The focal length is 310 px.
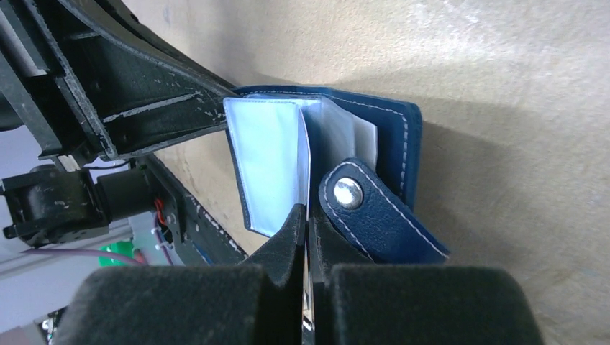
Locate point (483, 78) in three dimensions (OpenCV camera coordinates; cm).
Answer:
(5.5, -3.2, 9.9)

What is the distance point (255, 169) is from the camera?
185 mm

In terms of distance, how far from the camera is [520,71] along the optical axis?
0.091 metres

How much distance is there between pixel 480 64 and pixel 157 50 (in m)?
0.151

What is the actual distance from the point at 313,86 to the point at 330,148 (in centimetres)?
3.6

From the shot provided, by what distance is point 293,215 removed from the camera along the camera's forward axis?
0.124 meters

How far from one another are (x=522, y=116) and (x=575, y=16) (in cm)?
2.7

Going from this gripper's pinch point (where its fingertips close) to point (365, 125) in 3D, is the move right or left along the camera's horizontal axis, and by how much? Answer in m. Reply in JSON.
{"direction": "right", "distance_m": 0.022}

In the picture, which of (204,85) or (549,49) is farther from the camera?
(204,85)

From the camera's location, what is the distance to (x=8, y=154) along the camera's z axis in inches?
21.63

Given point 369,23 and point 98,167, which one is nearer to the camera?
point 369,23

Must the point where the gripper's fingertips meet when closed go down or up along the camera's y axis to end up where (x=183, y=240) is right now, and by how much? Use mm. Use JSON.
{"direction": "down", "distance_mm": 65}

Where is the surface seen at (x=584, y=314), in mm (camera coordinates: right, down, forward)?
(84, 42, 95)

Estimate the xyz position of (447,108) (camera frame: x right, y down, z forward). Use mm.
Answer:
(48, -25, 110)

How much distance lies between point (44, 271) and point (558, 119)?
0.964 m

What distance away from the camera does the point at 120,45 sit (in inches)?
5.77

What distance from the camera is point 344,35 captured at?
0.136 meters

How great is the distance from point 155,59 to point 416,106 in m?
0.129

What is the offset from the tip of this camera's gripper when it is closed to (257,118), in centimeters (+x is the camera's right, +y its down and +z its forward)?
(-2.7, -4.7, 1.8)

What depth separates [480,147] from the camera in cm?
10.5

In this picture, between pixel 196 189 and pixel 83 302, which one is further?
pixel 196 189

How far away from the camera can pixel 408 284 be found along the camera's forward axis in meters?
0.033

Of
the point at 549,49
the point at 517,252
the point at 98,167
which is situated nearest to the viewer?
the point at 549,49

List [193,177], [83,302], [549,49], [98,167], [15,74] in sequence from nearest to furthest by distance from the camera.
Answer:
[83,302] < [549,49] < [15,74] < [193,177] < [98,167]

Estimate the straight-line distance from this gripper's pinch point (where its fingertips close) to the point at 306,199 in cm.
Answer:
0.7

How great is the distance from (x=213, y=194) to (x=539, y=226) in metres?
0.266

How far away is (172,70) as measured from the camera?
16.2cm
